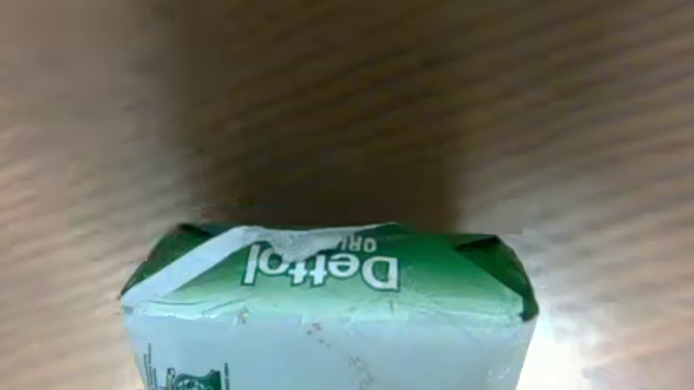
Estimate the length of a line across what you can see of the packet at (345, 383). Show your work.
Real size ~ 4.9 cm
Edges: (143, 383), (517, 383)
Apparent size = 517 - 143 = 374 px
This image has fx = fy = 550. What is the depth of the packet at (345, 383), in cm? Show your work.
Depth = focal length * real size / apparent size = 550 * 4.9 / 374 = 7.2 cm
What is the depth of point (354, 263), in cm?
7.0
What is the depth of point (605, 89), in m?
0.094
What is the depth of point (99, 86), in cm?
10.0
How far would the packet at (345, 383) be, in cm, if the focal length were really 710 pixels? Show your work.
Depth = focal length * real size / apparent size = 710 * 4.9 / 374 = 9.3 cm
